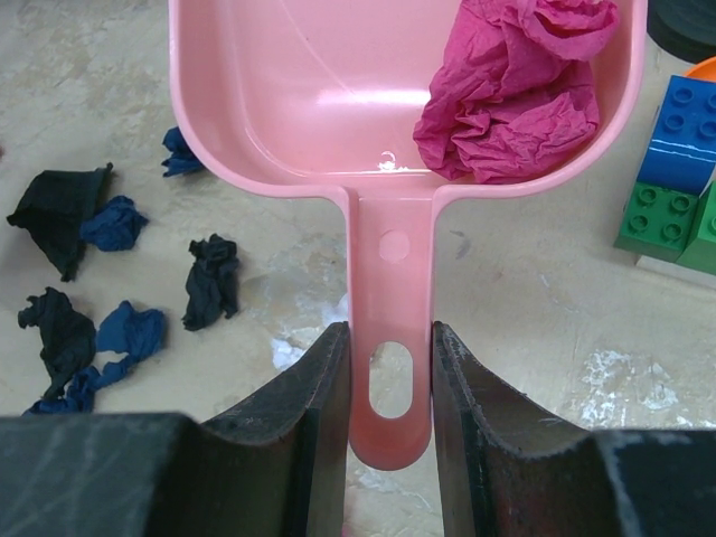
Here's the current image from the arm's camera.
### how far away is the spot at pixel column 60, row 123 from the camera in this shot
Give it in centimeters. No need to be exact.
47 centimetres

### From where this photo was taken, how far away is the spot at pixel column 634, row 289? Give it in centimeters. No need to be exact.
27 centimetres

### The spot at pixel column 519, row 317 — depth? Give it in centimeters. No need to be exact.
28 centimetres

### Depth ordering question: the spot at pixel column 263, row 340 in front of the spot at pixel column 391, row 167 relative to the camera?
no

